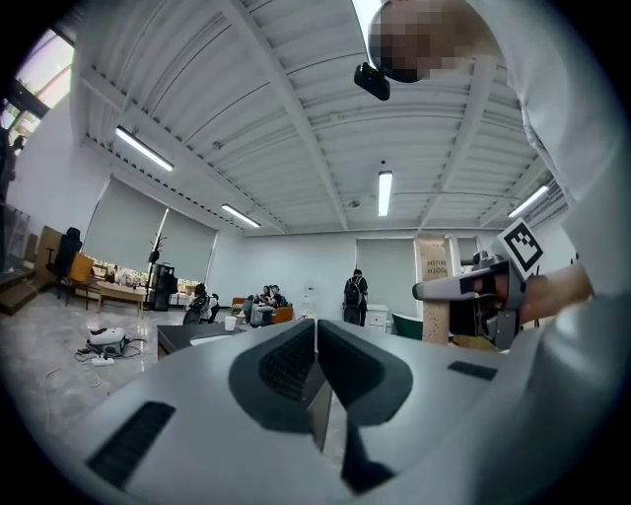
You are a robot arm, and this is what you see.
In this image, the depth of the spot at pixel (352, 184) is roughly 98.7 in.
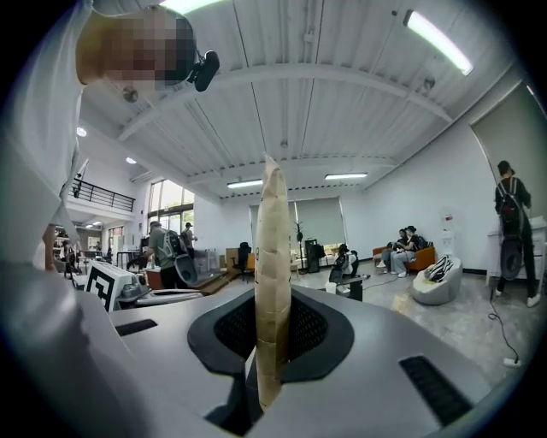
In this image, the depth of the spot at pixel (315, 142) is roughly 87.0 in.
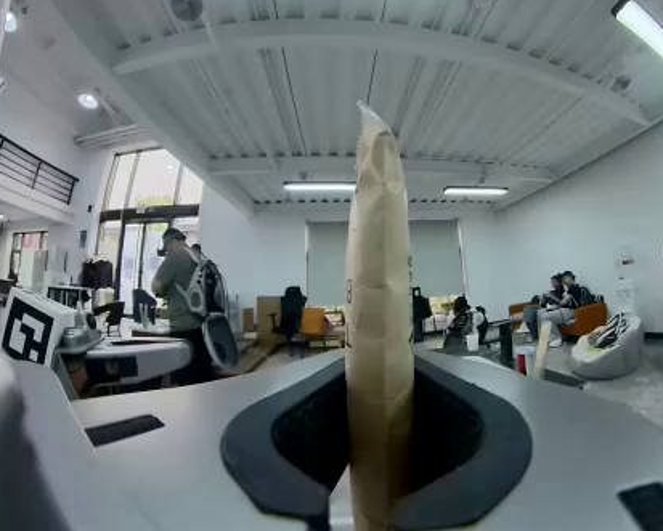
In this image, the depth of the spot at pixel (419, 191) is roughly 171.5 in.
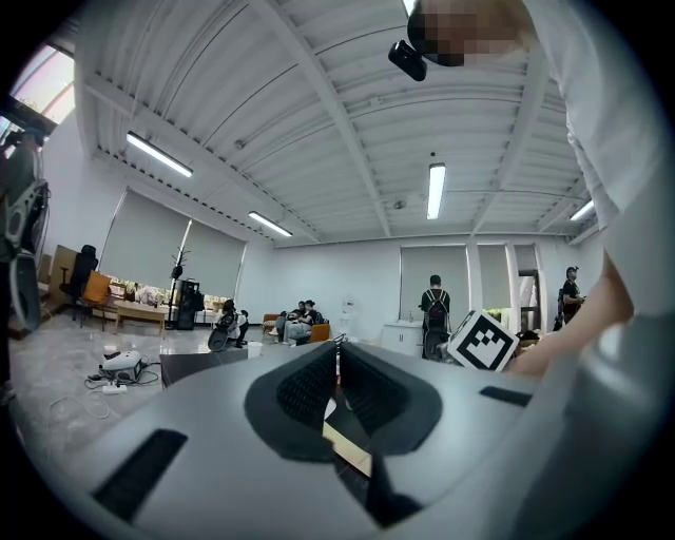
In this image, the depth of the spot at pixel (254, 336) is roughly 130.6 in.
